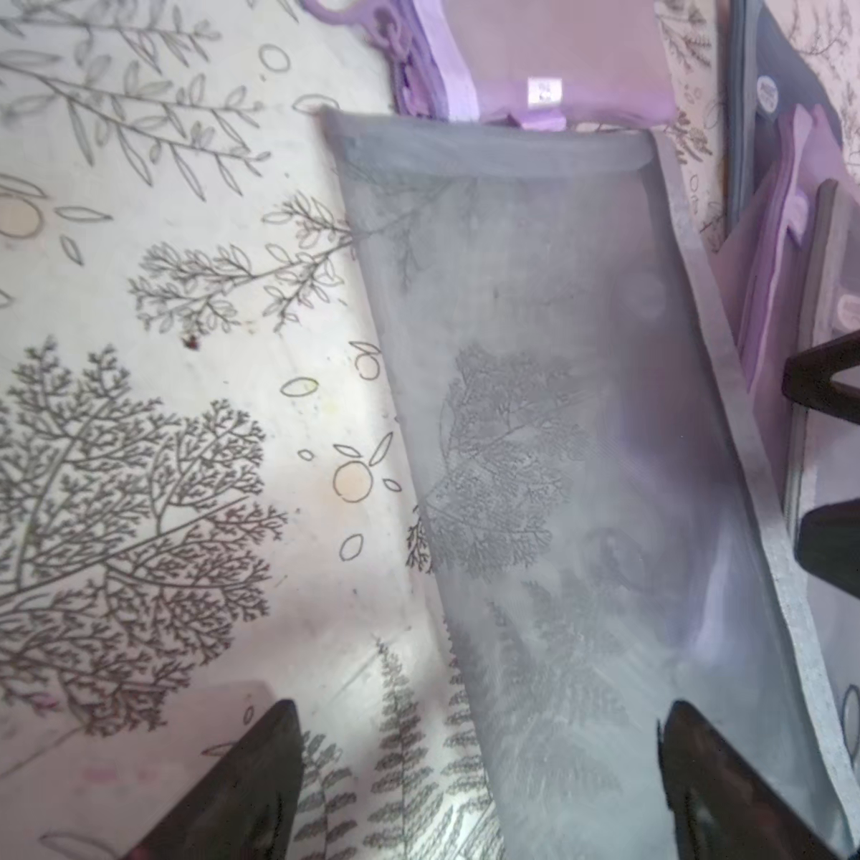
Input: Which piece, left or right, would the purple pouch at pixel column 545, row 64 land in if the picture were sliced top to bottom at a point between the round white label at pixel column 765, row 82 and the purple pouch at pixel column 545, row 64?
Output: left
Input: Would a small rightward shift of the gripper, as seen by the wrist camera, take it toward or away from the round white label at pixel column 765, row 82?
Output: toward
